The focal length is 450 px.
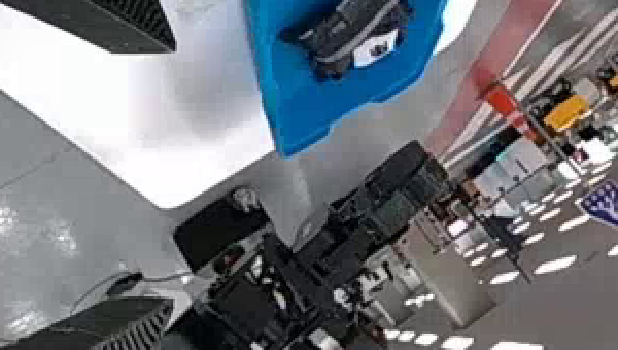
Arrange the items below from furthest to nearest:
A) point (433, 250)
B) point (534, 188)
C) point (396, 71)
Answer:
point (534, 188) → point (433, 250) → point (396, 71)

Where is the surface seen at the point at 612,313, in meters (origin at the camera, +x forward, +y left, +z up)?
(4.246, -3.032, -1.391)

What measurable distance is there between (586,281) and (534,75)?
9.000 ft

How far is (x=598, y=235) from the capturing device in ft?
20.31

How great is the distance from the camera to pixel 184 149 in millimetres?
572

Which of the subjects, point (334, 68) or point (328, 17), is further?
point (334, 68)

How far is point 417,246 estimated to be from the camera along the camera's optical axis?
24.927 ft

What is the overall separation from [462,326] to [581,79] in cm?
489.1

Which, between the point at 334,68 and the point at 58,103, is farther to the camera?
the point at 334,68

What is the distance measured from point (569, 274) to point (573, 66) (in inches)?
133.23

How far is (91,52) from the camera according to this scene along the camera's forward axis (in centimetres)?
36.6

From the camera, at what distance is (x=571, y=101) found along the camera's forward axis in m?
7.36

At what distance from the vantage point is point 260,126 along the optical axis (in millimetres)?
642

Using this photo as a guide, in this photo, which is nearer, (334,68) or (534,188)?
(334,68)

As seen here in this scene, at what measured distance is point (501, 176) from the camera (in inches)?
330.10

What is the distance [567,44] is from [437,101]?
8.015 feet

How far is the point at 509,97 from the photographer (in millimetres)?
4533

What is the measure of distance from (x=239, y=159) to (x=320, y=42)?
27.4 centimetres

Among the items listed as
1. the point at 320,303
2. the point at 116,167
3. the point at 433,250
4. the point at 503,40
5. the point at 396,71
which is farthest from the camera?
the point at 433,250

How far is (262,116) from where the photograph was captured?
62.2cm

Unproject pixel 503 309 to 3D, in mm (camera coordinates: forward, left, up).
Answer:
(6319, -2838, -1969)

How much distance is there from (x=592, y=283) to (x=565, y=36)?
292.7 cm

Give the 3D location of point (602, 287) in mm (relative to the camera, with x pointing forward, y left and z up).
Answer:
(4848, -3337, -1279)
